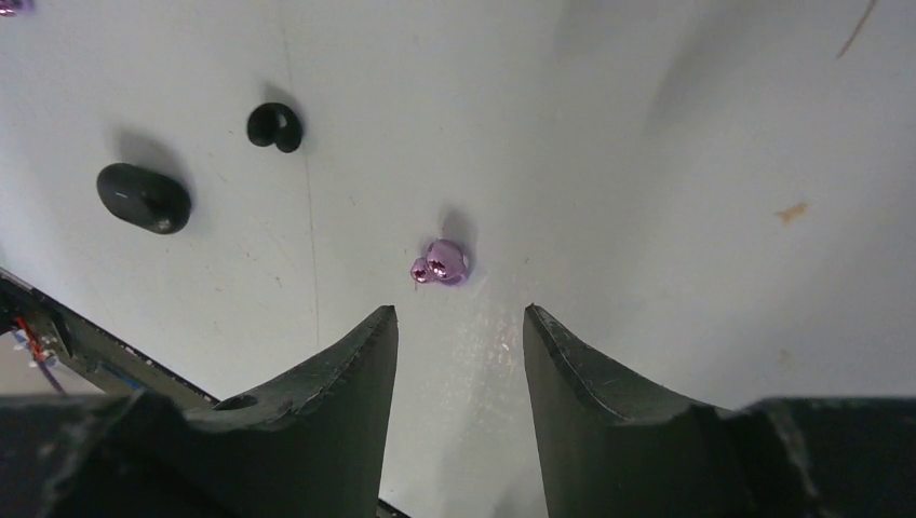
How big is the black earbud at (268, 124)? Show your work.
Actual span ≈ 2.5 cm
Opposite edges: (249, 119), (303, 133)
Span in pixels = √((303 − 249)² + (133 − 119)²) = 56 px
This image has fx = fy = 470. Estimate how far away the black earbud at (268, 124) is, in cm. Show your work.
Distance = focal length × actual span ÷ span in pixels = 470 × 2.5 ÷ 56 = 21.0 cm
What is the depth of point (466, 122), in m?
0.187
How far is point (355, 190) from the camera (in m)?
0.229
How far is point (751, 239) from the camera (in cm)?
16.2
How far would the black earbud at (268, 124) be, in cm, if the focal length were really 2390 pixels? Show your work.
Distance = focal length × actual span ÷ span in pixels = 2390 × 2.5 ÷ 56 = 106.7 cm
